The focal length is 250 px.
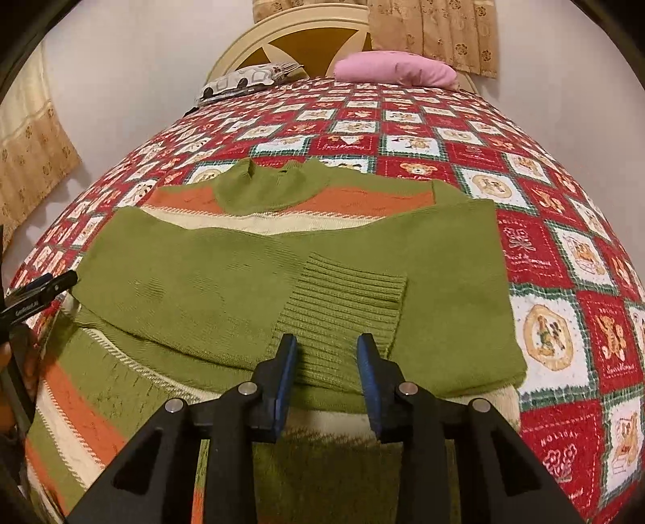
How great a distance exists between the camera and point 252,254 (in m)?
0.169

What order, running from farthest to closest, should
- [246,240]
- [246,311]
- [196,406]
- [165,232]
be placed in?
[165,232]
[246,240]
[246,311]
[196,406]

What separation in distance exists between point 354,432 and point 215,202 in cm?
25.0

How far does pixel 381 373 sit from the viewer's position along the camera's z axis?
8.5cm

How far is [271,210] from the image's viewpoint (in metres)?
0.221

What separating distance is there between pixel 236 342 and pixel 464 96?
1089mm

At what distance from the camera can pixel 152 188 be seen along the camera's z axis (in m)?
0.338

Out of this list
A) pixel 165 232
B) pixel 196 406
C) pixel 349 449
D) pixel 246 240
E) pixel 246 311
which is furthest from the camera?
pixel 165 232

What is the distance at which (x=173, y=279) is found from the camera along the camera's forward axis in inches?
6.19

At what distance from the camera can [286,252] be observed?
167 mm

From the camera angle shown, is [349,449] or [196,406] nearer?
[196,406]

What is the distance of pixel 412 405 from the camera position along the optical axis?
0.221 feet

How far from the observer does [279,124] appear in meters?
0.435

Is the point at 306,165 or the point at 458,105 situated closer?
the point at 306,165

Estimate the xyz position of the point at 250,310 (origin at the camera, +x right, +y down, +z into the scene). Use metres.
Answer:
(-0.041, 0.018, 0.135)

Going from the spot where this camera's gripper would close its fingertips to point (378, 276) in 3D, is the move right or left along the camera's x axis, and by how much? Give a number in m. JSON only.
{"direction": "right", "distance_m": 0.031}

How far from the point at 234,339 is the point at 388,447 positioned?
0.094 metres

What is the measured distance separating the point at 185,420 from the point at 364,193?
21.7 centimetres

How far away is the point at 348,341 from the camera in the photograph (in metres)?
0.120

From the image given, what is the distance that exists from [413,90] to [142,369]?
3.367ft

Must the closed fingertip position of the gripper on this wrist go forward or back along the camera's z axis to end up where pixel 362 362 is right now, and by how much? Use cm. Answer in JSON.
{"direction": "back", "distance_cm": 3.1}

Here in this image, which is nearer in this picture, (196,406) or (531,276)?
(196,406)

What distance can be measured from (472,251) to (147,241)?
0.285m

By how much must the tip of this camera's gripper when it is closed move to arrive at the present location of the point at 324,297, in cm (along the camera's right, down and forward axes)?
(-0.1, -2.6, 0.9)

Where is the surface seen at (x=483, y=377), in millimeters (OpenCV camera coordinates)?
(76, 47, 93)

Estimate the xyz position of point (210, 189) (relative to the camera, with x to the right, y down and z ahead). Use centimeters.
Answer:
(-13.3, -10.4, 25.6)

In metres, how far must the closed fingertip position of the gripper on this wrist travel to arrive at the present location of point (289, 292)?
0.038
